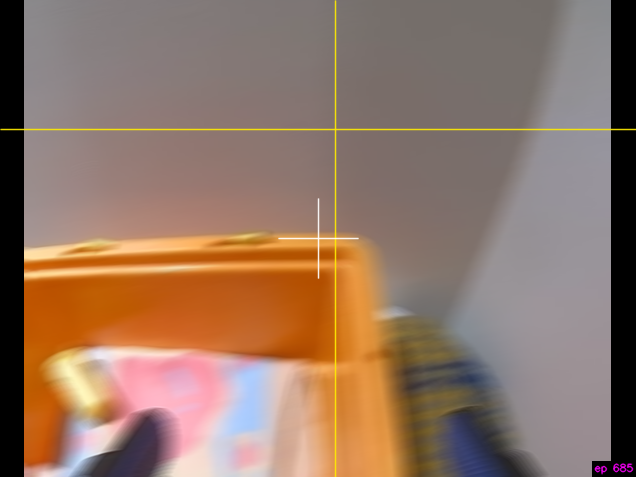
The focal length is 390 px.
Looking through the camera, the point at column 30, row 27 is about 0.210 m away.
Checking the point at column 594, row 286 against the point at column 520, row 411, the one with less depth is the point at column 594, row 286.
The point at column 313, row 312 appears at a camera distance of 0.283 m.
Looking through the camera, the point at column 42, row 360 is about 0.251 m away.
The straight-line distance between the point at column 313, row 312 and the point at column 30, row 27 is 0.335 m.
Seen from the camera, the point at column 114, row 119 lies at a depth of 0.278 m.
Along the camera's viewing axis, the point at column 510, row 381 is 0.337 m out.
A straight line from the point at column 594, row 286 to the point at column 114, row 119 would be 0.415 m long.
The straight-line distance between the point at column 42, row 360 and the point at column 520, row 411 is 0.447 m.
